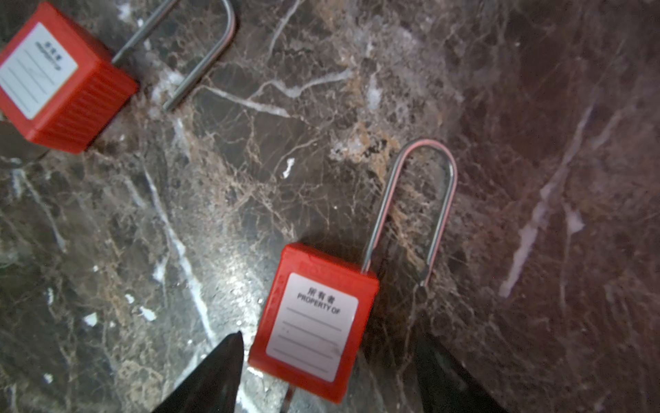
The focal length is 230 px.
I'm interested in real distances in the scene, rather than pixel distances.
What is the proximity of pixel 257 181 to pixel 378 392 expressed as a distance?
106mm

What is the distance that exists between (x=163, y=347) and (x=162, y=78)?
0.408ft

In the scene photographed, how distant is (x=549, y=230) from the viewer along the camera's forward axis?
0.10 m

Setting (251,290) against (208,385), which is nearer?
(208,385)

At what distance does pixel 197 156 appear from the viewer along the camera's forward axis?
0.11m

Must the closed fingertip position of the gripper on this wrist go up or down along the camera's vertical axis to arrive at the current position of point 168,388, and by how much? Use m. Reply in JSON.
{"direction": "down", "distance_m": 0.029}

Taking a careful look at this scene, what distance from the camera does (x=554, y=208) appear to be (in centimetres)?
9.9

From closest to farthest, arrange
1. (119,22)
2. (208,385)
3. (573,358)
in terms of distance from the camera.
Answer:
(208,385), (573,358), (119,22)

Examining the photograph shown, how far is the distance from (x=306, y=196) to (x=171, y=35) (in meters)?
0.10

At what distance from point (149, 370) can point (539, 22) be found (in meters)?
0.23

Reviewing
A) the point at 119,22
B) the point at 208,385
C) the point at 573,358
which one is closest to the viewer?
the point at 208,385

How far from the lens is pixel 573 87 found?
0.10m

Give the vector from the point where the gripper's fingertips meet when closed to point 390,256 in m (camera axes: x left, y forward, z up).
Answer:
(-0.029, 0.011, 0.032)

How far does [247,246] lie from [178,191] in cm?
4.3

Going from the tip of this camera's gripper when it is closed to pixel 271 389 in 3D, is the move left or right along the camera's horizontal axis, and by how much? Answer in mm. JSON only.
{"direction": "left", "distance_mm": 25}

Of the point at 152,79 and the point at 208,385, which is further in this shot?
the point at 152,79

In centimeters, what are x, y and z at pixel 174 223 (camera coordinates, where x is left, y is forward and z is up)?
(7.5, 11.4, -0.5)

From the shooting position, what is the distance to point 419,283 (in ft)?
0.34

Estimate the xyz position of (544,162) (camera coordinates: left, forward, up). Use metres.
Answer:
(-0.094, 0.100, 0.020)

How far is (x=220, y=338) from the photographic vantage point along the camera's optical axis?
0.363ft

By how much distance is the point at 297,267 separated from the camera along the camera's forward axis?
0.291ft

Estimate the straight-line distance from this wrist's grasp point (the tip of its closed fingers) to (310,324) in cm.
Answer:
1.3

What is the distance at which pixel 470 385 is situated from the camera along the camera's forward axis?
2.47 inches

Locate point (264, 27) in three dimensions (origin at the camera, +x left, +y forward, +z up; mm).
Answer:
(30, 112, 83)

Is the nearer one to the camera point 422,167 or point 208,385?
point 208,385

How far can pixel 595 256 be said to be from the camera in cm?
9.8

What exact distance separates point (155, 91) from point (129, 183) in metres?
0.04
